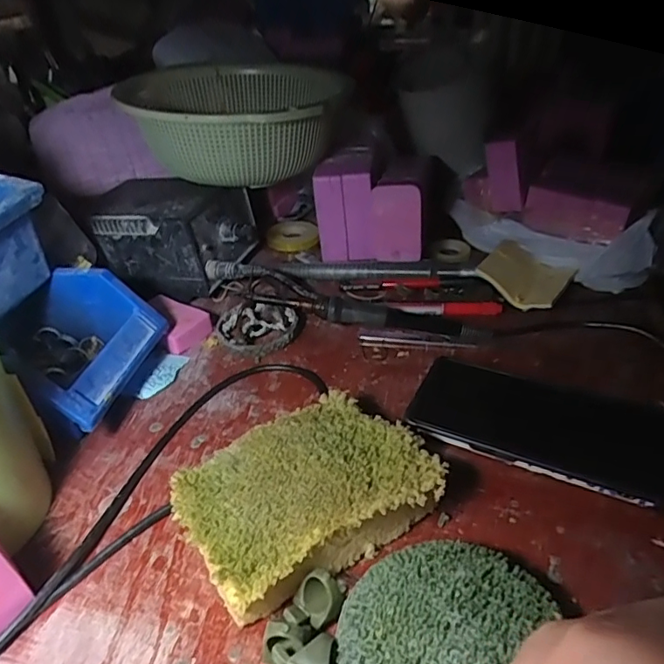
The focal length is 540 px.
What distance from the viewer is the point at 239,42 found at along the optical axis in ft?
2.78

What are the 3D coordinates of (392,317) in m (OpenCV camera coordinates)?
(0.050, -0.012, 0.445)

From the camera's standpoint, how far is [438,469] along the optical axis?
0.985 ft

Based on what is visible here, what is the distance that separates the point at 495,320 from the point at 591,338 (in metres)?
0.08

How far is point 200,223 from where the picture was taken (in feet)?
1.63

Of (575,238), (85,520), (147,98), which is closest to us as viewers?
(85,520)

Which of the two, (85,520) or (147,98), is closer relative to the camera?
(85,520)

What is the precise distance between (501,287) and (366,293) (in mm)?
121

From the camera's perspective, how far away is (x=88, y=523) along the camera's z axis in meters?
0.33

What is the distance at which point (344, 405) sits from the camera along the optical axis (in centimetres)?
34.9

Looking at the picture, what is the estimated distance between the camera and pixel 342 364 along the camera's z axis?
0.43 m

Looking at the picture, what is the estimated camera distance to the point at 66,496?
1.142 ft

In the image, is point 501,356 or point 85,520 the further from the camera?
point 501,356

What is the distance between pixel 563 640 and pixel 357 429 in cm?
18.1

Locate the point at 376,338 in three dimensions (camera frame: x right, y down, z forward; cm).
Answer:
(3.7, 0.6, 45.8)

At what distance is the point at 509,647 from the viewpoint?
23.2 cm

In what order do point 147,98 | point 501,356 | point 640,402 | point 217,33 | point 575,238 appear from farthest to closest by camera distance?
point 217,33 > point 147,98 > point 575,238 > point 501,356 > point 640,402

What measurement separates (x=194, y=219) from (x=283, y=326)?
0.13 m

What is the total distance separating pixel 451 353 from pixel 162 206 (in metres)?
0.29

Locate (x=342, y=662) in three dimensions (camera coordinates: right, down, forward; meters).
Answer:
(0.005, 0.146, 0.241)

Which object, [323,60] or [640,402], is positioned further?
[323,60]

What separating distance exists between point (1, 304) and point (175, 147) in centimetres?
19.8

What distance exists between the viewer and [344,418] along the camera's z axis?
13.26 inches
